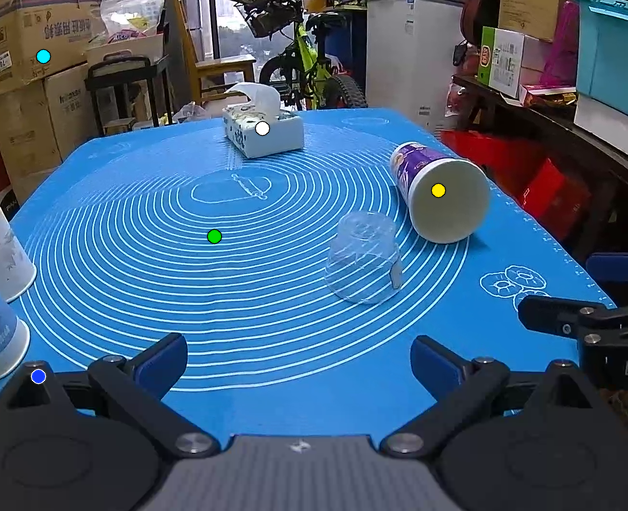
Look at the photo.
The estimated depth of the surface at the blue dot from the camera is 7 centimeters.
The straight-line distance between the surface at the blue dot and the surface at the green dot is 27 centimeters.
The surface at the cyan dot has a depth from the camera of 59 centimeters.
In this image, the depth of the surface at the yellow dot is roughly 30 centimeters.
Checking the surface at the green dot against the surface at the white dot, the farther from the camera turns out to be the surface at the white dot.
